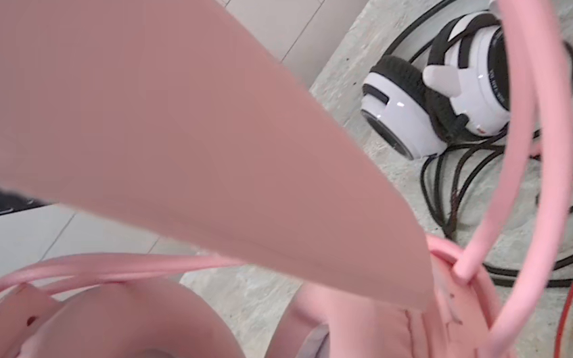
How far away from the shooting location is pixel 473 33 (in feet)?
1.11

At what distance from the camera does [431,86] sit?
0.34 meters

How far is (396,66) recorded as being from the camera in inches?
15.15

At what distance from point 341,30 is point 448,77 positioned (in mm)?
515

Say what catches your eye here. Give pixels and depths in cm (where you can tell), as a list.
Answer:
- white-and-black headphones (438, 93): 35.0 cm
- red cable (558, 355)

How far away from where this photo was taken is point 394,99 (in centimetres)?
37.8

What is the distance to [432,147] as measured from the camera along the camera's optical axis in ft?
1.29

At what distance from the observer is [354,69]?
66.5cm

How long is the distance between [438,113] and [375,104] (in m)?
0.06

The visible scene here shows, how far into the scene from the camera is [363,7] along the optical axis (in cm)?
81.9

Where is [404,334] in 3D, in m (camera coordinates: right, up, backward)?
(0.031, -0.037, -0.115)

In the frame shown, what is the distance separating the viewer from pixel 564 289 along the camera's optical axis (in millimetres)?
280

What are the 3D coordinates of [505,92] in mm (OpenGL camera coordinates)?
(176, 63, -338)
